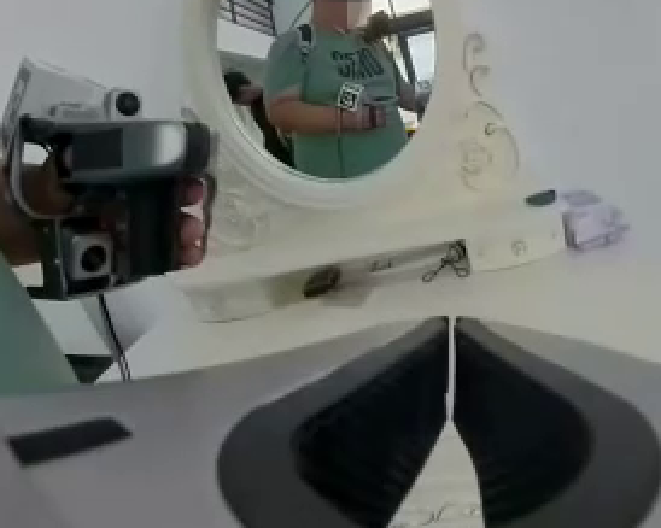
**The surface at [319, 285] or the surface at [416, 100]: which one is farther away from the camera?**
the surface at [319, 285]

**Tell me how far into the scene the surface at [317, 314] sits, measured from the camera.**
69cm

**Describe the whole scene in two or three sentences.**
A pale vanity table with carved decoration and an oval mirror stands against a light wall, with a few small items lying on it. The mirror shows a person in a green T-shirt, and a hand at the left holds a dark device with cameras on it. Two dark gripper fingers reach in from the bottom of the view.

**please estimate depth for the point at pixel [440, 266]**
67cm

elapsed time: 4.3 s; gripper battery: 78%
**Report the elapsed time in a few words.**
4.3 s elapsed

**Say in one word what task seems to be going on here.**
Tidying

**Compute the depth of the surface at [285, 66] in camera coordinates.**
67cm

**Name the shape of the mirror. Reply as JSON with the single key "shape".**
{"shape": "oval"}

